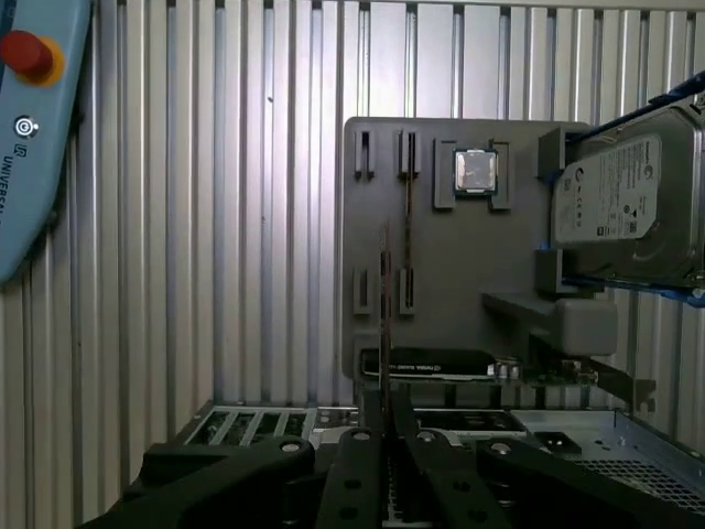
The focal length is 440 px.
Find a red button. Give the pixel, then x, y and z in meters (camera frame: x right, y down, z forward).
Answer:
(26, 52), at (-0.227, -0.151, 0.300)

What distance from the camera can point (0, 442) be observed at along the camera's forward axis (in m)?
0.36

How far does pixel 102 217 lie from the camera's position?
0.36 meters

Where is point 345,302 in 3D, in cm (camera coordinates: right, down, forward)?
(-0.7, 2.7, 35.6)

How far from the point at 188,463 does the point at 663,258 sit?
282 mm

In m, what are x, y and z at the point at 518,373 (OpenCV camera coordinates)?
(0.112, 0.070, 0.295)

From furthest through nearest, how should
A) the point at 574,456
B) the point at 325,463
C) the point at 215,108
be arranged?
the point at 215,108, the point at 574,456, the point at 325,463

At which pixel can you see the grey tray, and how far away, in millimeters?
(463, 254), 358 millimeters

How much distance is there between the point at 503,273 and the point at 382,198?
0.12 metres

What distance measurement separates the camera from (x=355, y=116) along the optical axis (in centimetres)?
35.3

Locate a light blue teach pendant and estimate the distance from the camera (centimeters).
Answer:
(33, 132), 32.1 centimeters

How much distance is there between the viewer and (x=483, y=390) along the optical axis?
0.37 meters

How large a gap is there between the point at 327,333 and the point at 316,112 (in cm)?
18.3

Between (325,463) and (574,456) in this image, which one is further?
(574,456)

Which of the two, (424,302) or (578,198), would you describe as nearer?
(578,198)

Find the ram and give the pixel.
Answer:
(383, 309)

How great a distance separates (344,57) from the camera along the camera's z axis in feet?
1.17

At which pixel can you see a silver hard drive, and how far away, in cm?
(622, 209), 26.8 cm

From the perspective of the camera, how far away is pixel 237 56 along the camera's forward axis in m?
0.35

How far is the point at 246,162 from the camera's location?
35.9 centimetres

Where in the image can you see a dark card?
(430, 362)

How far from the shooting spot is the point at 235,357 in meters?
0.36

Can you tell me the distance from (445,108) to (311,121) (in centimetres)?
11.2
